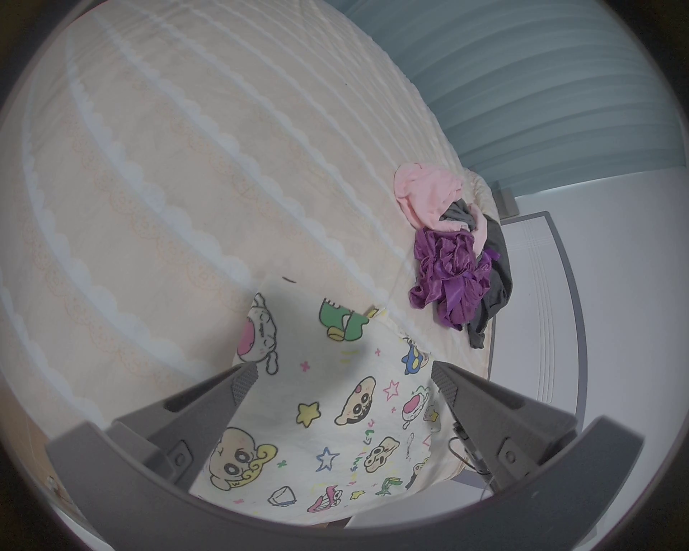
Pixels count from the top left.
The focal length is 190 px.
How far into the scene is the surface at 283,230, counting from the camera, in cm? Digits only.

15.9

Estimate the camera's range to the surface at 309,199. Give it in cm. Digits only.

18.0

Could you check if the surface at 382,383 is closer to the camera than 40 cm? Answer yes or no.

Yes.

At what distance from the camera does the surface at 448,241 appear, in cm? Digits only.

29.6

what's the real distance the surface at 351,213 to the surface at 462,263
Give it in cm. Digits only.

21.5

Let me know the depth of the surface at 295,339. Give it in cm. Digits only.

12.0

